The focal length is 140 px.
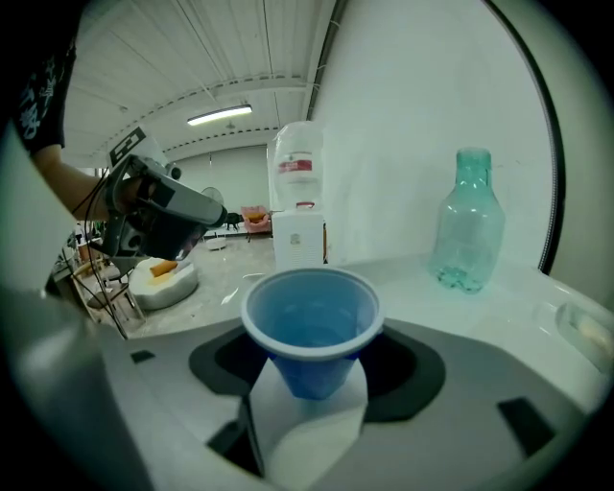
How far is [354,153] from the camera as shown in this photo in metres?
0.859

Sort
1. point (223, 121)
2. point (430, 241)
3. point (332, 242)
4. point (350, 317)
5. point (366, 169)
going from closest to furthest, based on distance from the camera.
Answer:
point (350, 317) < point (430, 241) < point (366, 169) < point (332, 242) < point (223, 121)

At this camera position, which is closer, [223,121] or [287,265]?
[287,265]

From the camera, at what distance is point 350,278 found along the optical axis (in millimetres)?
89

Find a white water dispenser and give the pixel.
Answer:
(297, 235)

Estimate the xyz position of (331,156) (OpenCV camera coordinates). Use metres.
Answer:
(0.219, -0.915, 1.396)

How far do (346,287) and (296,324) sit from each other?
0.158ft

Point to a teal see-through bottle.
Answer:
(469, 235)

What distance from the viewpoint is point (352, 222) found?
1.019m

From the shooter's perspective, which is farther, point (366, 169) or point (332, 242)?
point (332, 242)

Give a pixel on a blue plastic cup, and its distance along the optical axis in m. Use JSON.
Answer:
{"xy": [311, 322], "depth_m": 0.101}

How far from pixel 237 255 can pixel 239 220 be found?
5.212 feet

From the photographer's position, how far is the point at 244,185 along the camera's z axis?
3.621 meters

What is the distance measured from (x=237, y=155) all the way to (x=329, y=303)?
4.537m

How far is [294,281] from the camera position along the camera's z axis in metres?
0.098

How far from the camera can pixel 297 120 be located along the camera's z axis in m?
2.860

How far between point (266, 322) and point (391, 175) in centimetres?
67.8

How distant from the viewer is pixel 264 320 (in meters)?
0.085

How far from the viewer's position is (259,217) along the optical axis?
3575mm

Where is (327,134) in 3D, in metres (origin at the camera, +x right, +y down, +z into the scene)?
(0.194, -1.255, 1.443)
